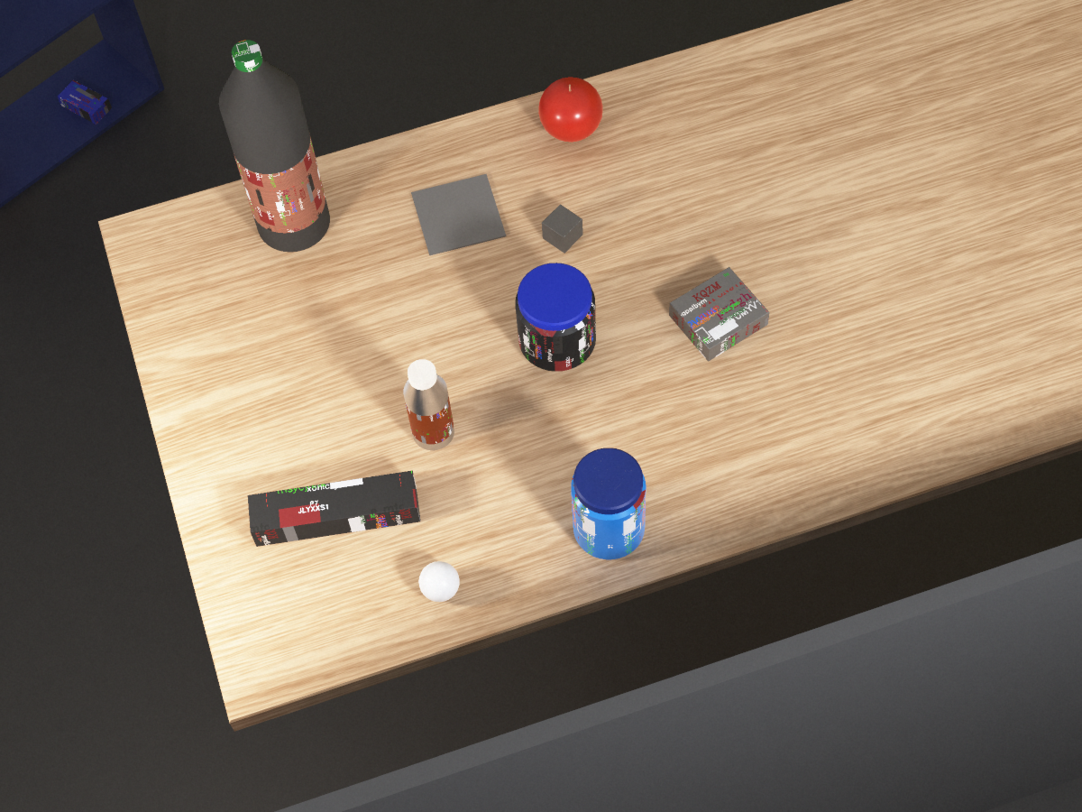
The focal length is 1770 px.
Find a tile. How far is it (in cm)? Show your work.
Position in the image: (458, 215)
Edge pixels: (420, 224), (496, 205)
Apparent size = √((496 − 420)² + (224 − 205)²) = 78 px
True size ≈ 9.3 cm
Distance from the camera = focal length × true size ÷ apparent size = 1770 × 9.3 ÷ 78 = 211.0 cm
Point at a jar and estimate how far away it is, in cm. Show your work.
Position in the image: (609, 503)
Edge pixels: (572, 503), (645, 503)
Apparent size = 645 − 572 = 73 px
True size ≈ 7.5 cm
Distance from the camera = focal length × true size ÷ apparent size = 1770 × 7.5 ÷ 73 = 181.8 cm
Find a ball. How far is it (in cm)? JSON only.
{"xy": [439, 581], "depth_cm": 185.1}
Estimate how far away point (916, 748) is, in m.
2.060
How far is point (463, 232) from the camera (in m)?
2.110
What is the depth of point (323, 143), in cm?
309.8
